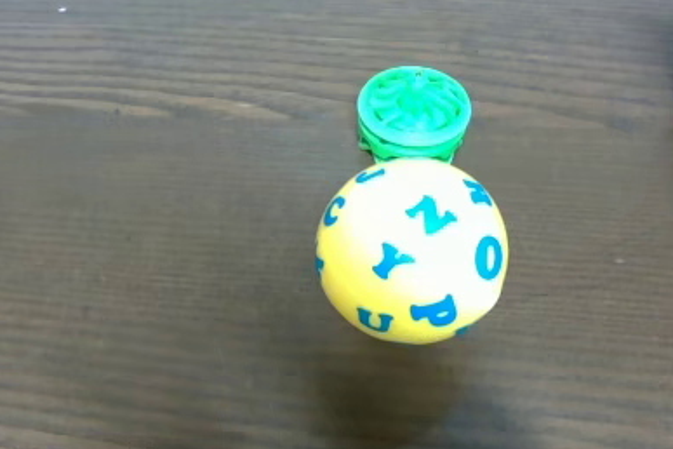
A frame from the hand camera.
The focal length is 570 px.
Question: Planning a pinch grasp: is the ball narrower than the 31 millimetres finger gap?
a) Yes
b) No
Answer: b

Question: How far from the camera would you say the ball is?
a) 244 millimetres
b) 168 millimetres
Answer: b

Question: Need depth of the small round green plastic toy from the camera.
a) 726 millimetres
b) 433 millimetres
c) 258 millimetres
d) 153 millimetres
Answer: c

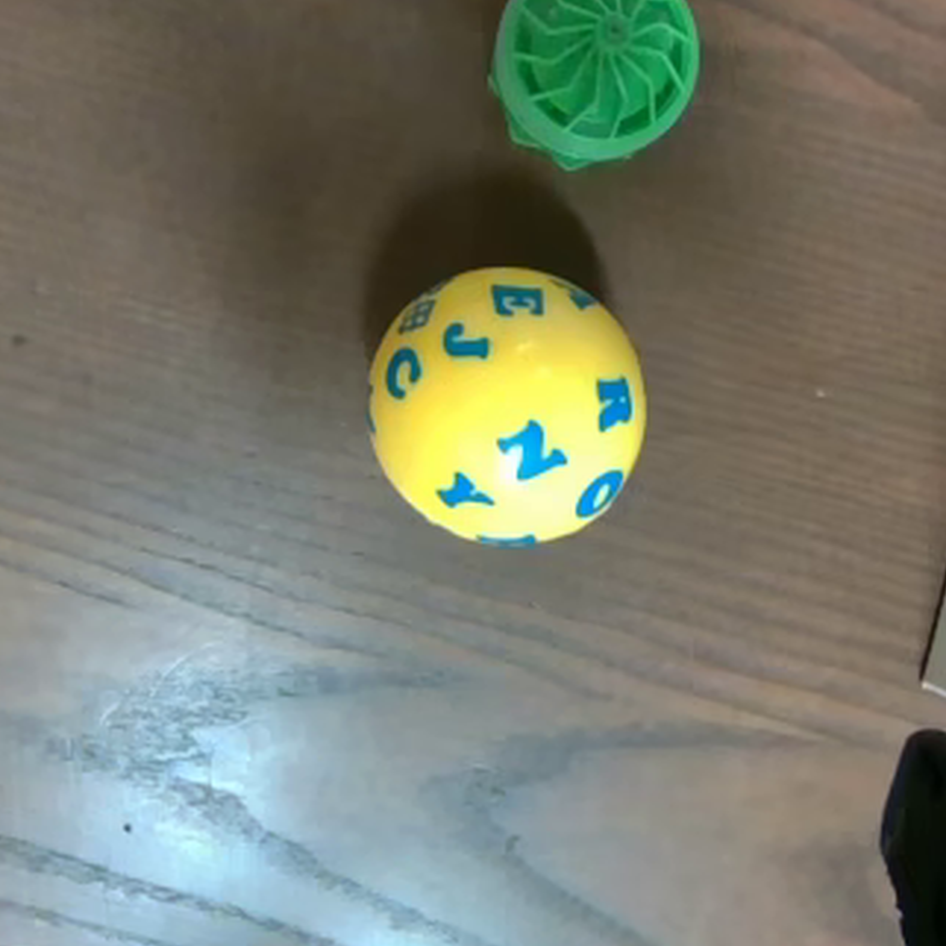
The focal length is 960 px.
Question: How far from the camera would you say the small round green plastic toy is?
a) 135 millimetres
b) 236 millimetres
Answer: b

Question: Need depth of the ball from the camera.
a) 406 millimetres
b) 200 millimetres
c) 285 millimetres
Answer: b

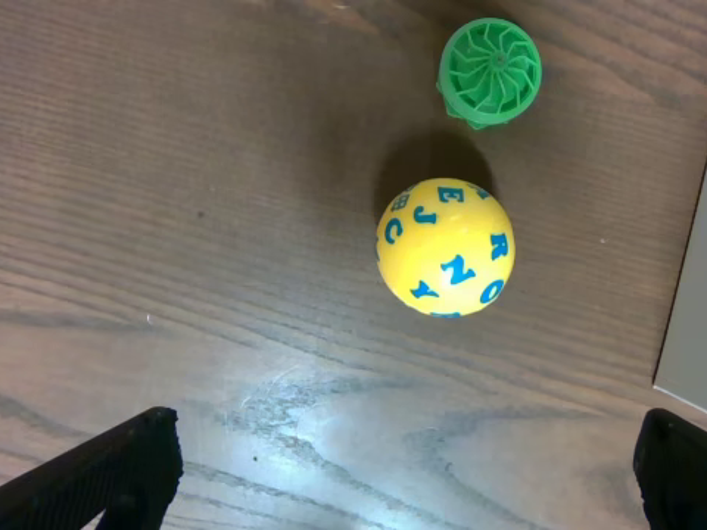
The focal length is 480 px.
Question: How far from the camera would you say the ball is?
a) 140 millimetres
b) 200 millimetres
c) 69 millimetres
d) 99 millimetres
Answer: b

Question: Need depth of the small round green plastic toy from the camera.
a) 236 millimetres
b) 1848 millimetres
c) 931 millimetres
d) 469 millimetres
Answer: a

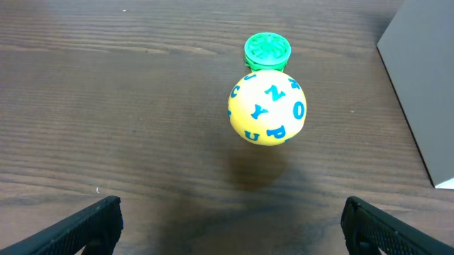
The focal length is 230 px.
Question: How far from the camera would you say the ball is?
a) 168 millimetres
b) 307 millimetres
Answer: a

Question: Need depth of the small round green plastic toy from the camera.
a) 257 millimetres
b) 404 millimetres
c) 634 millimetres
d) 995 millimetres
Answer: a

